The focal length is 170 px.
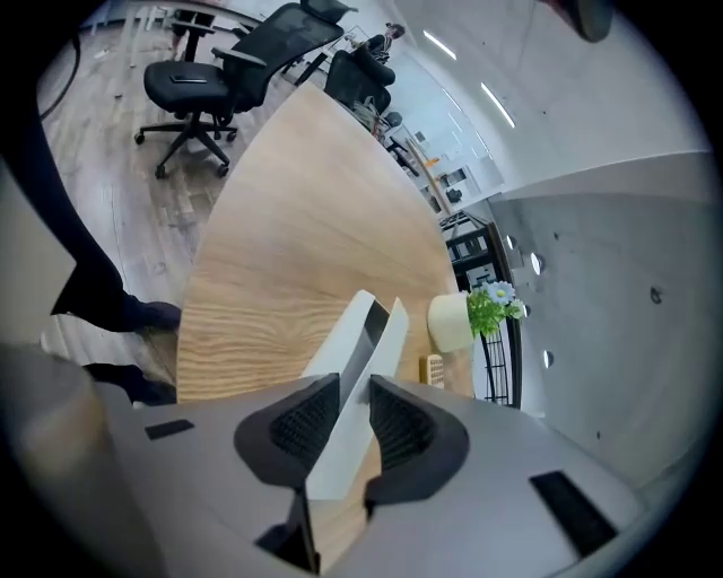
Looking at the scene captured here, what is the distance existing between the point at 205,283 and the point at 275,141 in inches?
7.49

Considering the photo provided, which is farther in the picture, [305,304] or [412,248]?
[412,248]

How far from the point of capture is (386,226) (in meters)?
0.304

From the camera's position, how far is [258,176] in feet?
0.430

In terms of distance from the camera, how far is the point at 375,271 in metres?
0.233

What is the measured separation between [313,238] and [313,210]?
0.124 ft

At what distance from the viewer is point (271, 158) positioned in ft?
0.483

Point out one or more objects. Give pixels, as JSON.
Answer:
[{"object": "glasses case", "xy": [365, 335]}]

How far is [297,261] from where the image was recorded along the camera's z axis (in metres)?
0.145

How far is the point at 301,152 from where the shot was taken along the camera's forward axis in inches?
7.24

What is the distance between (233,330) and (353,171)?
1.023ft

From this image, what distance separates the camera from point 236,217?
110 millimetres

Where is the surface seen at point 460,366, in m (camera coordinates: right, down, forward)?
(0.306, 0.229, 0.448)

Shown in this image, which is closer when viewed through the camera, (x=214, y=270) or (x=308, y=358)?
(x=214, y=270)

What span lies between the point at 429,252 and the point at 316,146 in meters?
0.406

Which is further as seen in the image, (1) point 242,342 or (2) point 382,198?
(2) point 382,198

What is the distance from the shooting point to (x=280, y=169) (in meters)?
0.153

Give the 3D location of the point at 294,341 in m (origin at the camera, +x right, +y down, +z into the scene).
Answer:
(-0.050, 0.039, 0.124)
